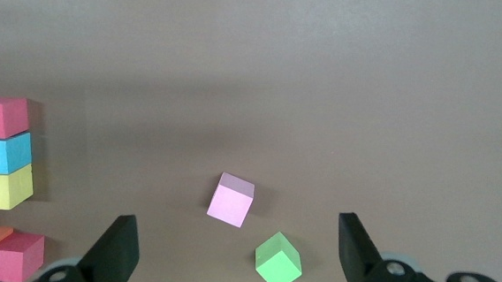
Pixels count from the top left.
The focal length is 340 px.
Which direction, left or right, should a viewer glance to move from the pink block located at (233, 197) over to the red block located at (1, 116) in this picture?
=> Left
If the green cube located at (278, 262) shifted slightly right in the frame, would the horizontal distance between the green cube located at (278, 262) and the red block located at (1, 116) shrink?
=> No
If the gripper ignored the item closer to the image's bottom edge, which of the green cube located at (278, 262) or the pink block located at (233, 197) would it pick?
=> The pink block
